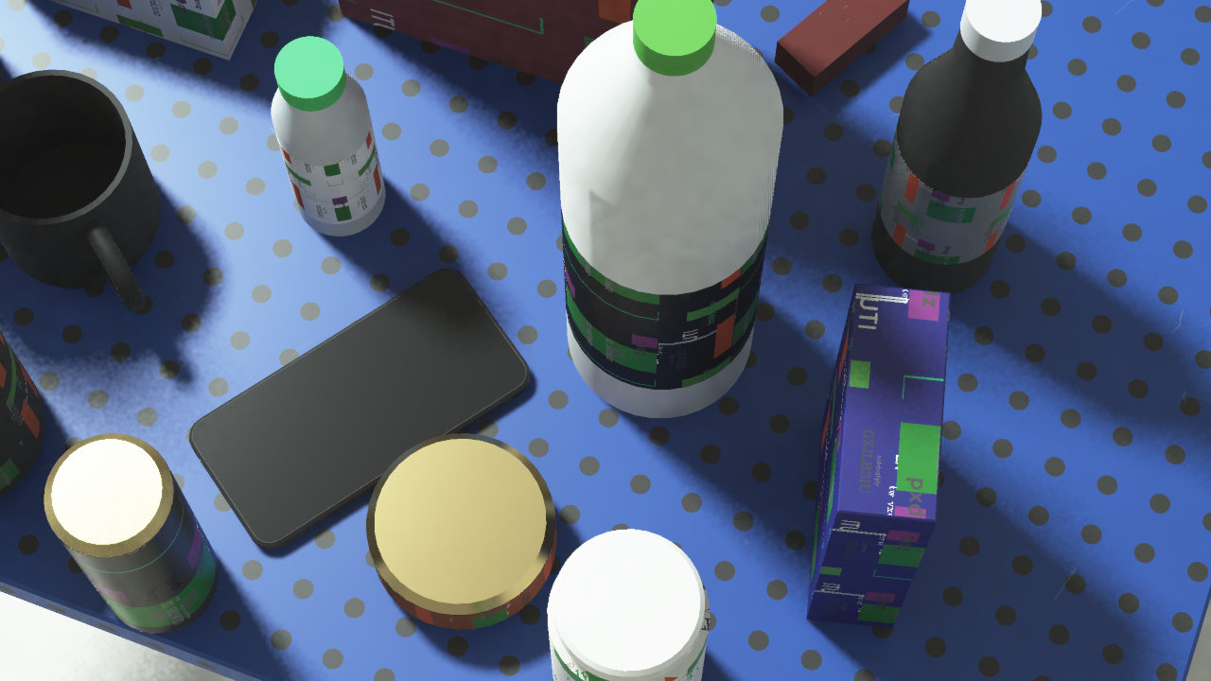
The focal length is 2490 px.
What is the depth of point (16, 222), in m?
1.123
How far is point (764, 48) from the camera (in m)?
1.237
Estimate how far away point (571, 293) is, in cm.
109.1
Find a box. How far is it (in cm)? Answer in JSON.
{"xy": [879, 455], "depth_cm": 98.4}
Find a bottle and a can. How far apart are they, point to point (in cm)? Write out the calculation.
Bottle: at (326, 139), depth ≈ 110.8 cm
Can: at (131, 532), depth ≈ 101.0 cm
Gap in the image plane ≈ 18.0 cm
Depth gap = 110.8 - 101.0 = 9.8 cm
Distance = √(gap in the image plane² + depth gap²) = √(18.0² + 9.8²) = 20.5 cm
